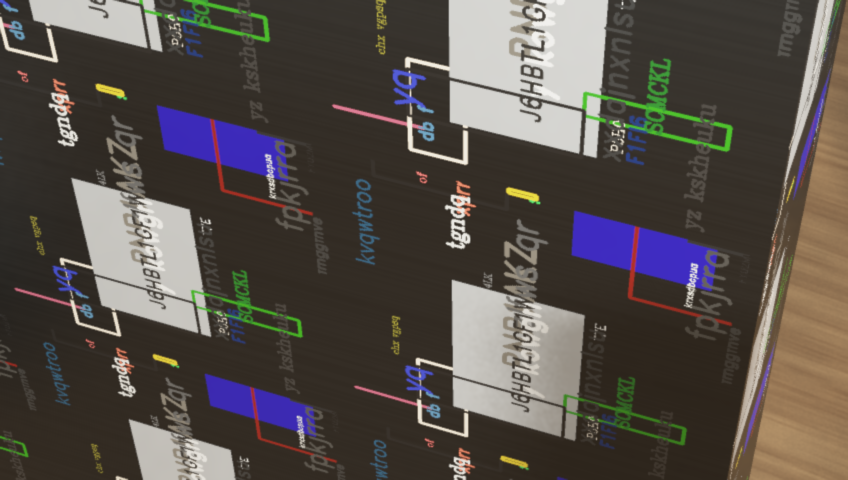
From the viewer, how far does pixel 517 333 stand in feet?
1.027

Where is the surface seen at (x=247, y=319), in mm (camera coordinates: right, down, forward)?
(-34, 15, 340)

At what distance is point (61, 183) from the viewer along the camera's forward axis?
0.330 meters

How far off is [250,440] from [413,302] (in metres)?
0.071

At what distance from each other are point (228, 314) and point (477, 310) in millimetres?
55

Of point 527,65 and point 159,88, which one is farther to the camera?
point 159,88

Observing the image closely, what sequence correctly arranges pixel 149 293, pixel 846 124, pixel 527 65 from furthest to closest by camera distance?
pixel 846 124, pixel 149 293, pixel 527 65

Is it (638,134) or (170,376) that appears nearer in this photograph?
(638,134)

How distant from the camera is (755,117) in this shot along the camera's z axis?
0.844 feet

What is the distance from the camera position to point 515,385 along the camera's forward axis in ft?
1.063

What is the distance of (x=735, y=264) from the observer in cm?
28.1

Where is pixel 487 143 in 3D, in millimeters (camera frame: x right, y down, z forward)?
(10, -15, 281)

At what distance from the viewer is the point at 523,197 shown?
0.287 meters

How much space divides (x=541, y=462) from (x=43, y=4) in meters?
0.126

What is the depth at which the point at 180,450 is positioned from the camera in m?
0.384

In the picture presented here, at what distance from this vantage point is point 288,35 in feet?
0.918

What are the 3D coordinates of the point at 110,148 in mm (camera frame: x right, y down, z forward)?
(-56, -16, 317)

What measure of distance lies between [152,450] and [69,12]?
0.126 metres

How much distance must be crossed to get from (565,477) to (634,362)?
0.041m

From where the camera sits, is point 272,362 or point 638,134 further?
point 272,362

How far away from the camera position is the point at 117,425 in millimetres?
386

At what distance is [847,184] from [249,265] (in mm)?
300

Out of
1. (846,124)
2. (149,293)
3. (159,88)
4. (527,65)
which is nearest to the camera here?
(527,65)
